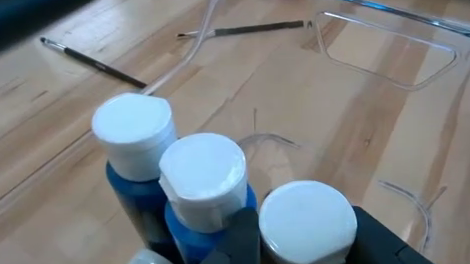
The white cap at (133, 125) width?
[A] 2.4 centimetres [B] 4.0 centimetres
A
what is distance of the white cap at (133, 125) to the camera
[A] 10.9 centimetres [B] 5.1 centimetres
A
